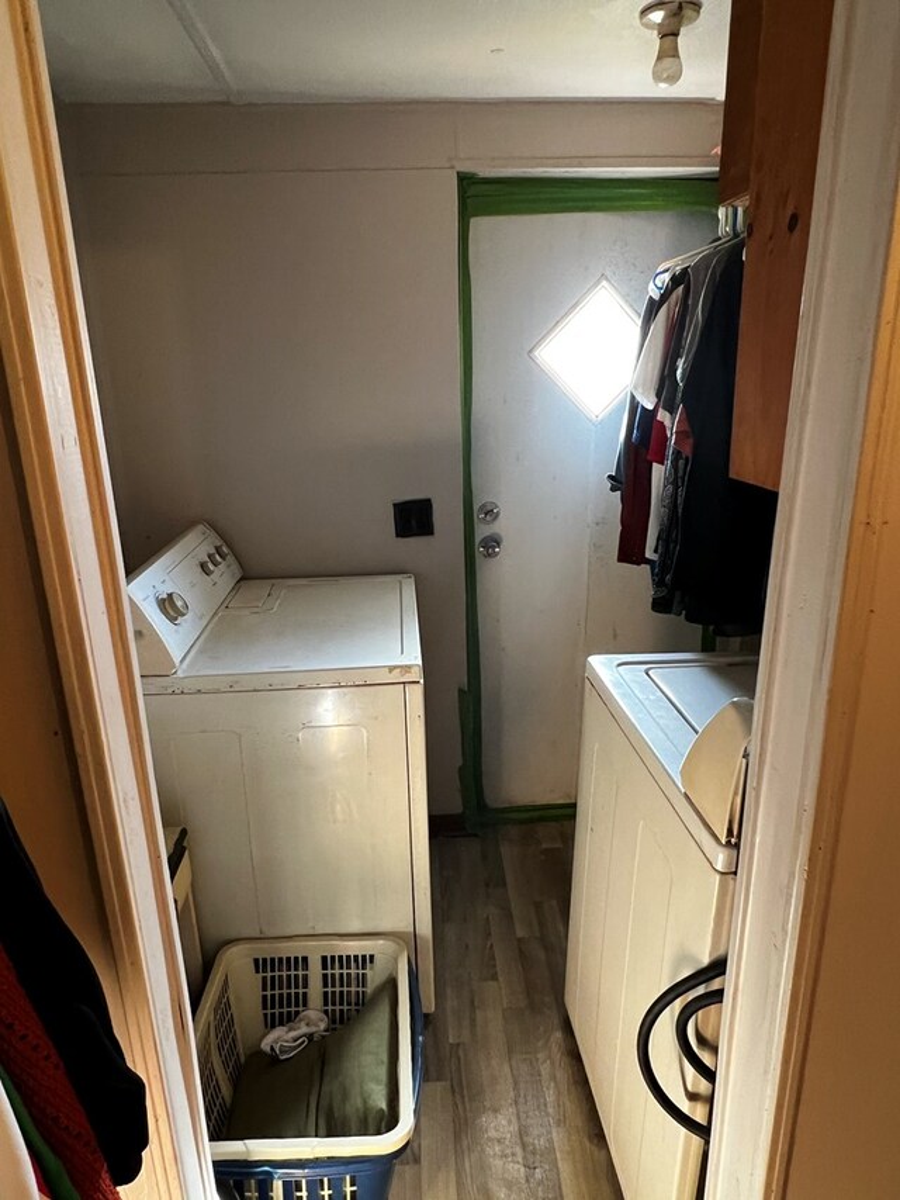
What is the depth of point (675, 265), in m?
1.736
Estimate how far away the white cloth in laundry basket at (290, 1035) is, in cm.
175.0
